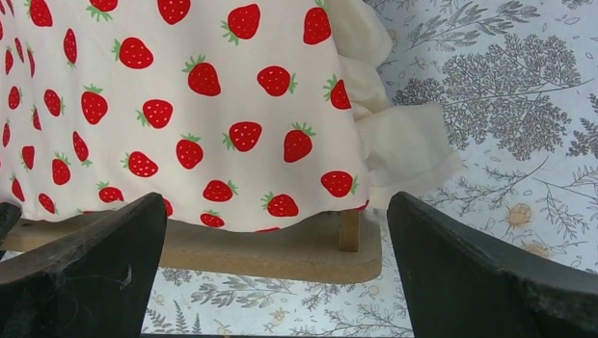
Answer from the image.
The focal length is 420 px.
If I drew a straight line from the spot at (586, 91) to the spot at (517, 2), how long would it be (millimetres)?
Looks like 94 mm.
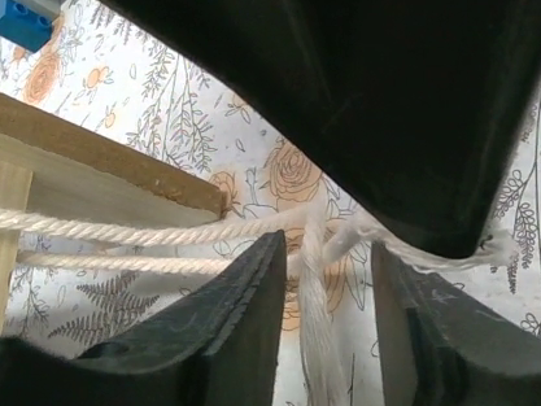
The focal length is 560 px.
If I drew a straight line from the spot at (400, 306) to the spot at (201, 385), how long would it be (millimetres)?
Looks like 40 mm.
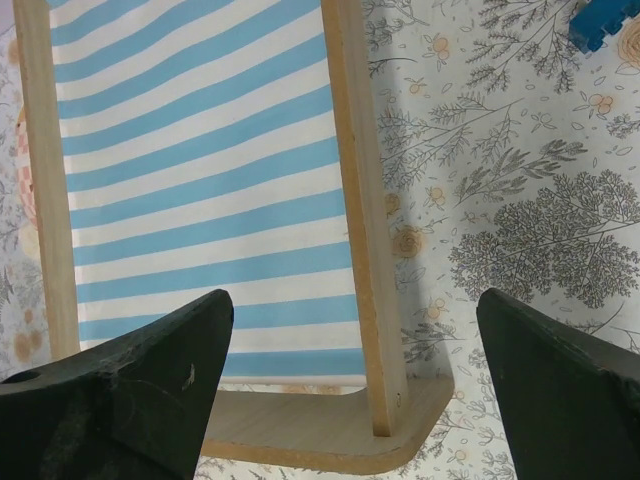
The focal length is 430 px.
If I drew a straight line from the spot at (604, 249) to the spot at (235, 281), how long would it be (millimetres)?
Looks like 298 mm.
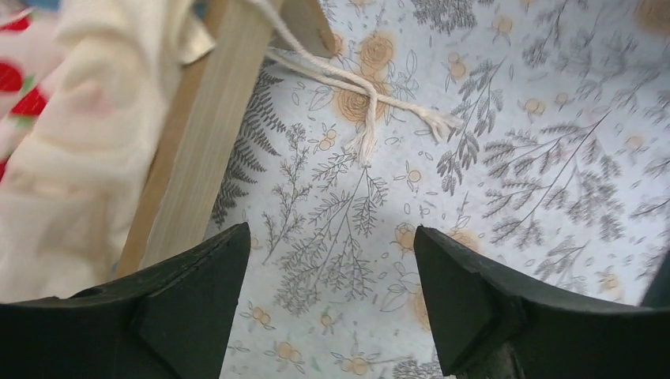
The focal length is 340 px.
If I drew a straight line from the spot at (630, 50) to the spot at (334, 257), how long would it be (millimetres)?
Looks like 259 mm.
